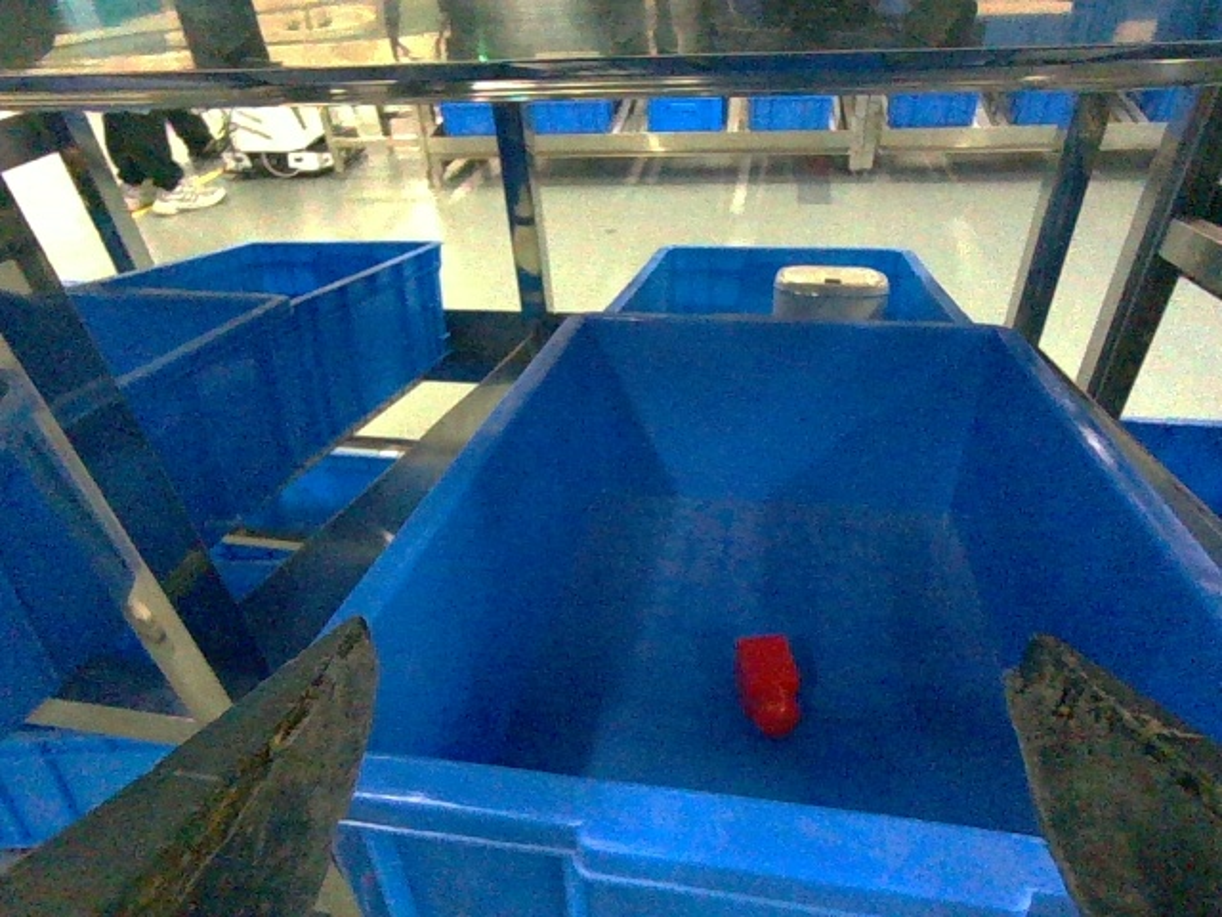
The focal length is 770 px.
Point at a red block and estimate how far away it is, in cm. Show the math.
Position in the image: (770, 682)
Endpoints: (765, 634), (770, 735)
Size in pixels = √((770 - 765)² + (735 - 634)²) = 101 px
Actual size ≈ 6.1 cm
Depth = focal length × actual size / size in pixels = 770 × 6.1 / 101 = 46.5 cm
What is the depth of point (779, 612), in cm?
56.3
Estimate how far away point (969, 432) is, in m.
0.630
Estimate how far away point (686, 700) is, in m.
0.488
